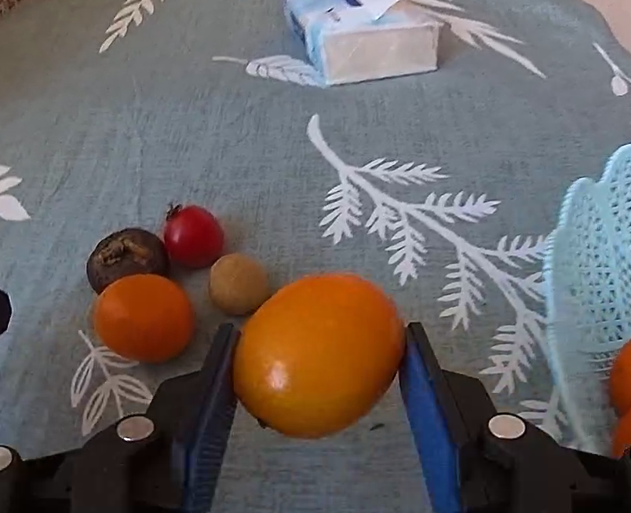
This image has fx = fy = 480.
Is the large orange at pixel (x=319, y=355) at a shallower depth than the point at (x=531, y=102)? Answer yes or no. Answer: yes
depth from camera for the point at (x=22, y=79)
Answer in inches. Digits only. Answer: 14.9
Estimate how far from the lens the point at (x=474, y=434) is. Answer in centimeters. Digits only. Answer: 7.8
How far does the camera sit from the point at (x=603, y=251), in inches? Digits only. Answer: 7.6
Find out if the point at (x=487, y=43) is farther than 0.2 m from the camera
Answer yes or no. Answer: yes
